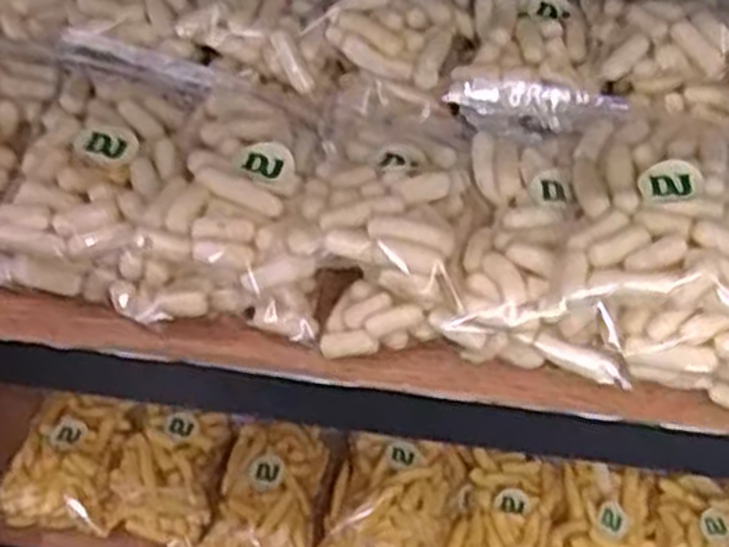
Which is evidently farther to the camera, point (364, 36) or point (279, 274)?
point (364, 36)

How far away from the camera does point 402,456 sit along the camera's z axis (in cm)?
78.0

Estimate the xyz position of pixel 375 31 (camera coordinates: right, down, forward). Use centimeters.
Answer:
(0.6, -13.3, 53.9)

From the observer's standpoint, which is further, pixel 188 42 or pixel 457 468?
pixel 457 468

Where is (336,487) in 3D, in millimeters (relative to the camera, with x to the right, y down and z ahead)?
(-23, 178, 810)

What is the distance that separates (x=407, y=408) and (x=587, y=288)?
126 millimetres

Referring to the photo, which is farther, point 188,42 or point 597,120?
point 188,42

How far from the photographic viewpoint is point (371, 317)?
47.4cm

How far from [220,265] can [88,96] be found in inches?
5.23

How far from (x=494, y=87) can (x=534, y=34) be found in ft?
0.151

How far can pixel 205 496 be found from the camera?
0.806 metres

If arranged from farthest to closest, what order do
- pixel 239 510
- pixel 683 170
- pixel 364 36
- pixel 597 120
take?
pixel 239 510, pixel 364 36, pixel 597 120, pixel 683 170

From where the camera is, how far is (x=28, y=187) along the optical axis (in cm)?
47.5

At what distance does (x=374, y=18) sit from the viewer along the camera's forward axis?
542 millimetres

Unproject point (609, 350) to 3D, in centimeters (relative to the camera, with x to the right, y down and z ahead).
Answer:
(11.8, 3.7, 45.9)

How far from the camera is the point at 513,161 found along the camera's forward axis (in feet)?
1.596

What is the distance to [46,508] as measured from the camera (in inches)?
31.49

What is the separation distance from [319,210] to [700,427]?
217mm

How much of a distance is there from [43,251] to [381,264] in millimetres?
161

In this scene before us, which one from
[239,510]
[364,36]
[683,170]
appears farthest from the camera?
[239,510]

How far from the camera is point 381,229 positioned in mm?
446

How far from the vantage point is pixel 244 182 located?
47.2 cm

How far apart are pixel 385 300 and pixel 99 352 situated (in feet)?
0.497
